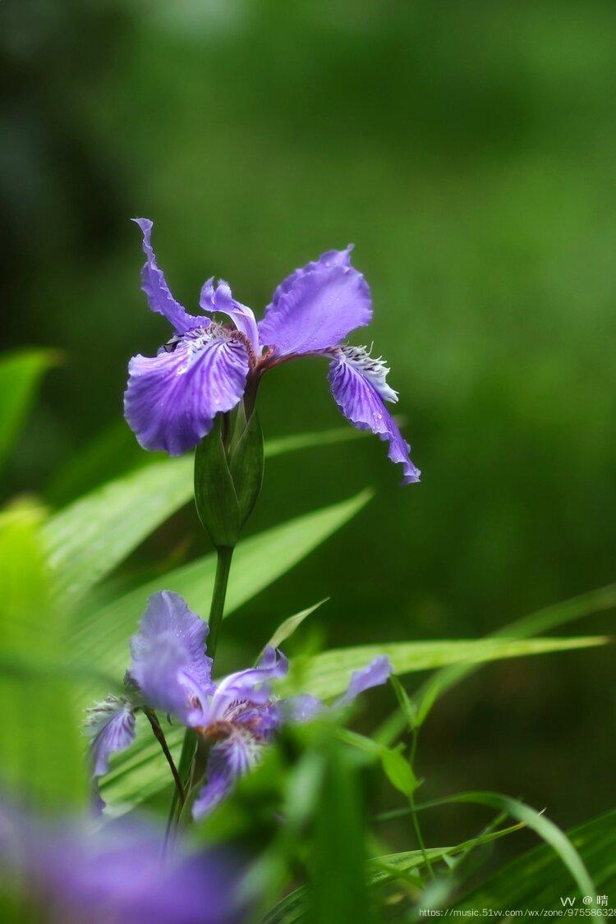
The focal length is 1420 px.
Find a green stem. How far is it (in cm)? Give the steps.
Position in the image: (213, 645)
Endpoints: (168, 834), (227, 546)
Span in pixels = √((227 - 168)² + (834 - 546)²) = 294 px
Actual span ≈ 8.2 cm
Distance from the camera = focal length · actual span / span in pixels = 1420 · 8.2 / 294 = 39.6 cm
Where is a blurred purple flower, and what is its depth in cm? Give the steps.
Position in the image: (203, 699)
Endpoints: (93, 707), (383, 682)
Span in pixels = √((383 - 93)² + (707 - 682)²) = 291 px
Actual span ≈ 7.7 cm
Distance from the camera = focal length · actual span / span in pixels = 1420 · 7.7 / 291 = 37.6 cm
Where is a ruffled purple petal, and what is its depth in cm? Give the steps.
Position in the image: (369, 401)
Endpoints: (339, 347), (414, 480)
Span in pixels = √((414 - 339)² + (480 - 347)²) = 153 px
Actual span ≈ 4.6 cm
Distance from the camera = focal length · actual span / span in pixels = 1420 · 4.6 / 153 = 42.7 cm
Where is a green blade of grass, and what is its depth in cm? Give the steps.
Position in the image: (421, 658)
Endpoints: (291, 674), (607, 638)
Span in pixels = √((607 - 291)² + (674 - 638)²) = 318 px
Actual span ≈ 11.6 cm
Distance from the camera = focal length · actual span / span in pixels = 1420 · 11.6 / 318 = 51.8 cm
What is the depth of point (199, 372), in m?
0.394
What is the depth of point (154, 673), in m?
0.346
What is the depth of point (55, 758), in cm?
30.2
